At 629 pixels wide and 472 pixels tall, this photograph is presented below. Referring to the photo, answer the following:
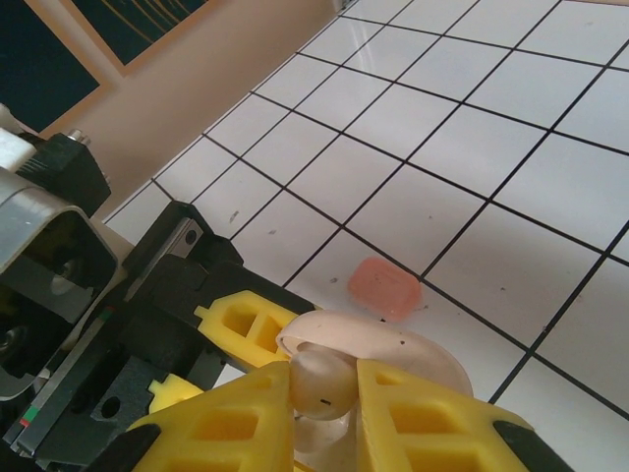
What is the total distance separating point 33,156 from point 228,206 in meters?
0.386

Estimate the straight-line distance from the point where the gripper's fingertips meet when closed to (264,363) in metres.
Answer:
0.033

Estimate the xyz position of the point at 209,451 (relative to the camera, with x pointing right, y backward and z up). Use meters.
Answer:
(-0.016, -0.058, -0.032)

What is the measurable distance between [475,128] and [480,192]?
8.6cm

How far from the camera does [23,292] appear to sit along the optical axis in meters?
0.080

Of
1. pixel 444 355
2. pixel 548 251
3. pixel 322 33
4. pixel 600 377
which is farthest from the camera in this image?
pixel 322 33

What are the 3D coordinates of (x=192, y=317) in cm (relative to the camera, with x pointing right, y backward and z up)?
(-4.0, -12.6, -2.5)

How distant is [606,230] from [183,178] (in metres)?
0.482

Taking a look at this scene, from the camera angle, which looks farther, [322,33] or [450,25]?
[322,33]

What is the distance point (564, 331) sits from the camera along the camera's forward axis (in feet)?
0.914

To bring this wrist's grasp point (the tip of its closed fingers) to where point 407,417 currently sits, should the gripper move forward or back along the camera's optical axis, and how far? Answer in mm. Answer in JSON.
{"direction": "back", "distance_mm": 22}

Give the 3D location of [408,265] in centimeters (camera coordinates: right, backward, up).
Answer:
(8.5, -35.0, -2.3)

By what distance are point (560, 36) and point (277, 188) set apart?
367 mm

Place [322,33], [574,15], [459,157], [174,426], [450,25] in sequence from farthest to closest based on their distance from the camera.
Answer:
[322,33] > [450,25] > [574,15] > [459,157] > [174,426]

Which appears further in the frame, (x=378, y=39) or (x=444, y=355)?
(x=378, y=39)

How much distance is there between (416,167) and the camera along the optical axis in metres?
0.407

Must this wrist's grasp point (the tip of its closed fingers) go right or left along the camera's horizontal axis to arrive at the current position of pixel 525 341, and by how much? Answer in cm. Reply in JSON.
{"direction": "right", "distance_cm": 15.3}

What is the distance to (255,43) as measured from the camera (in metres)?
0.647

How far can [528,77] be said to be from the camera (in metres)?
0.422

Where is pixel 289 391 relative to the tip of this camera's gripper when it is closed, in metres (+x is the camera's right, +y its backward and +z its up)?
(-0.007, 0.014, 0.003)

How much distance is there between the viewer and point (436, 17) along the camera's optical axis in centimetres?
54.1

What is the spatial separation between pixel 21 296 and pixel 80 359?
0.051m

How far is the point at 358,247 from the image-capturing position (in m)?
0.378

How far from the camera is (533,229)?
1.076ft

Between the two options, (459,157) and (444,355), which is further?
(459,157)

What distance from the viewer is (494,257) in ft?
1.071

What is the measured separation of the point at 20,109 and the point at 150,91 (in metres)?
0.166
